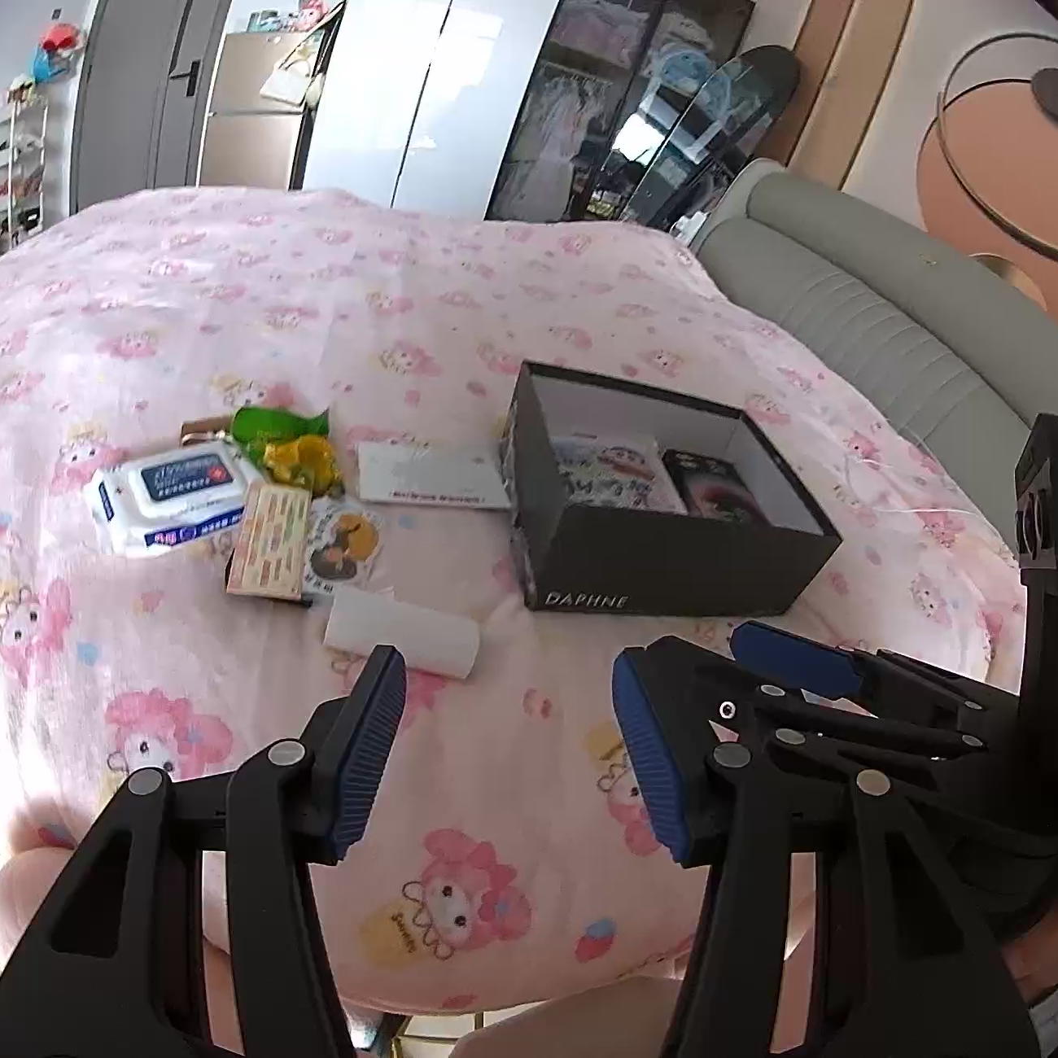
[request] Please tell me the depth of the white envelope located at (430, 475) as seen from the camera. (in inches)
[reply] Approx. 18.2 inches
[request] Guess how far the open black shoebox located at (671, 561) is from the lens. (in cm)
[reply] Approx. 39.0 centimetres
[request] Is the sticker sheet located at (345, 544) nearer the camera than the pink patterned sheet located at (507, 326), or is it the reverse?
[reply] The sticker sheet
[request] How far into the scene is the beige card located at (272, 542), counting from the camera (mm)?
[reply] Approx. 343 millimetres
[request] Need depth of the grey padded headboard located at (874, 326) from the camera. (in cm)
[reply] Approx. 75.4 centimetres
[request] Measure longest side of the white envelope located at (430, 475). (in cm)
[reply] Approx. 13.6 centimetres
